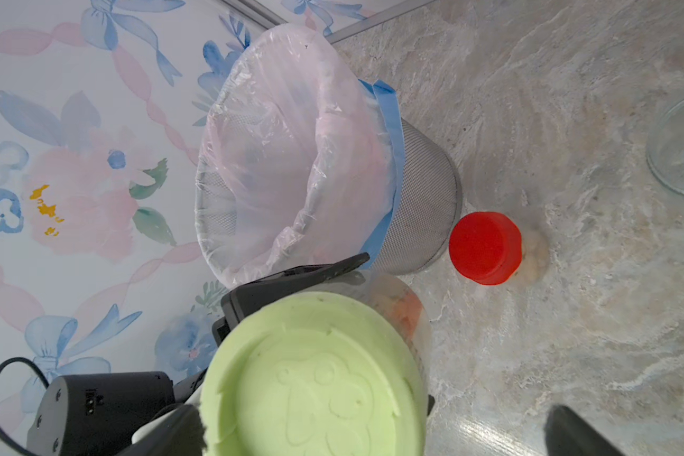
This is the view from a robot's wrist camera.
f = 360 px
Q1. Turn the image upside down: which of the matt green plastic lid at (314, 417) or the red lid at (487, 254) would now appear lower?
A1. the red lid

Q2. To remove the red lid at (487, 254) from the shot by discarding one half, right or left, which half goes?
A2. right

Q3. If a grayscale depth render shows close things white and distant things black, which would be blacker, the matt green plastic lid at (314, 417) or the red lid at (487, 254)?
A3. the red lid

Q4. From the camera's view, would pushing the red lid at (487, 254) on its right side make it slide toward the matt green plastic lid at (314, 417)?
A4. yes

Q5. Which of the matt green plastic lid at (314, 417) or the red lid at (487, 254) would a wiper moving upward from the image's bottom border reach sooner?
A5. the matt green plastic lid

